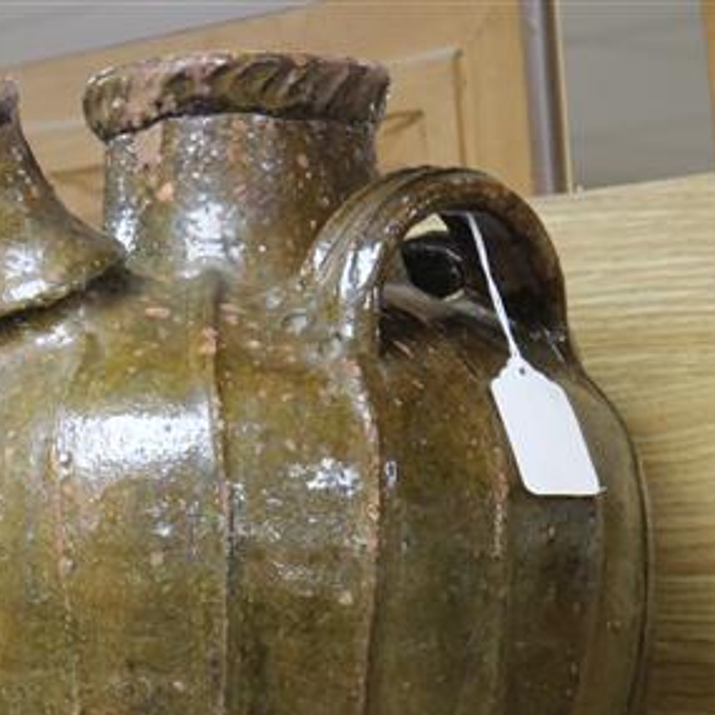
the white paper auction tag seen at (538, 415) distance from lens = 1.32 meters
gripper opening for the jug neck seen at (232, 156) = 0.11 meters
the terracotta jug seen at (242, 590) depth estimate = 1.29 meters
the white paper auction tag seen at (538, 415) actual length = 0.11 meters
